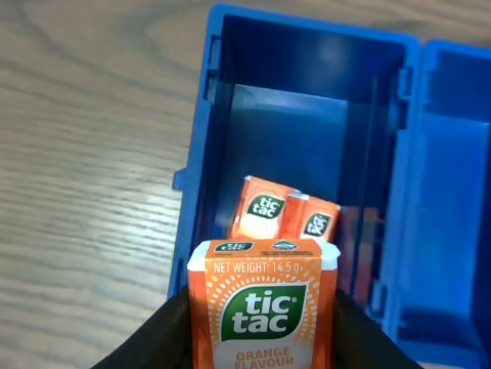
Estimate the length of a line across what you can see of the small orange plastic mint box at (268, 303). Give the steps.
Real size ≈ 3.2 cm
Endpoints: (190, 303), (332, 303)
Apparent size = 332 − 190 = 142 px
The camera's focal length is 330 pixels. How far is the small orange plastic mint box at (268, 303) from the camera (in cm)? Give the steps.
Distance = focal length × real size / apparent size = 330 × 3.2 / 142 = 7.4 cm
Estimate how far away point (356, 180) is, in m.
0.194
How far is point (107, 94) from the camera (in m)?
0.230
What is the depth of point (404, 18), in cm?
24.0
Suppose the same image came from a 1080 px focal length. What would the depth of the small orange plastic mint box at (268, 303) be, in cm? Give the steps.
Distance = focal length × real size / apparent size = 1080 × 3.2 / 142 = 24.3 cm
